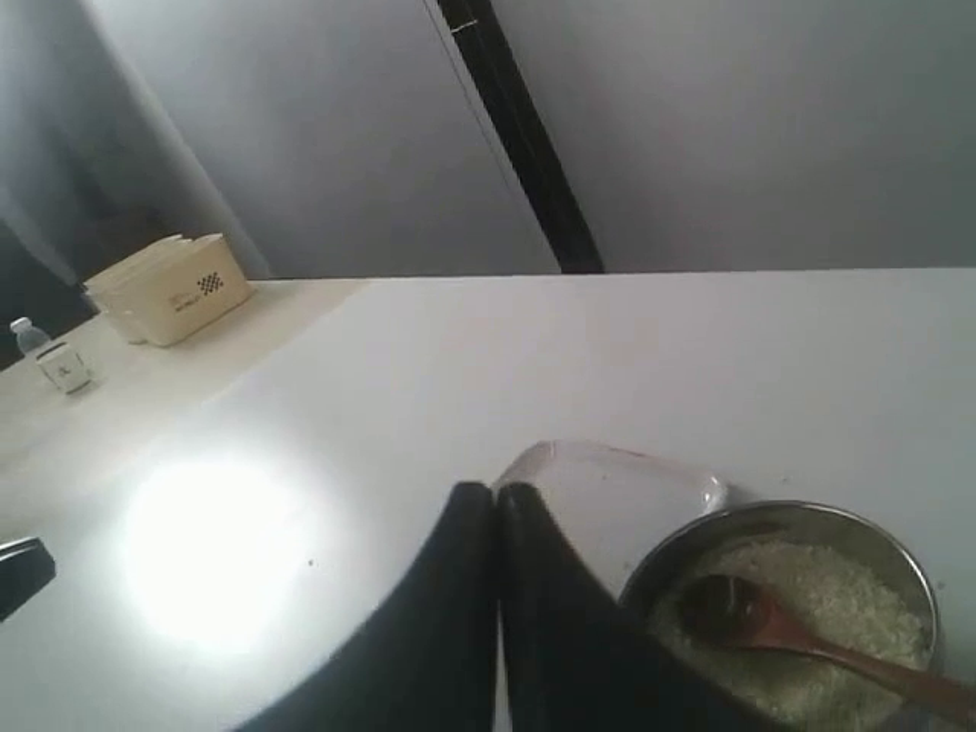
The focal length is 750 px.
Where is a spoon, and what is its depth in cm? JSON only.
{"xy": [822, 648], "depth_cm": 31.6}
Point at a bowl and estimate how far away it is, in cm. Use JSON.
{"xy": [763, 519], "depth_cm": 38.7}
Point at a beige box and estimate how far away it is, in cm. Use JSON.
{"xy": [168, 288], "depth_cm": 164.9}
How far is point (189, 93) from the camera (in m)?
2.18
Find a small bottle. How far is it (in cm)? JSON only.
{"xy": [58, 363], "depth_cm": 166.0}
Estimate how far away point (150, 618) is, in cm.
70.2
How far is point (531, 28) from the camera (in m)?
1.27
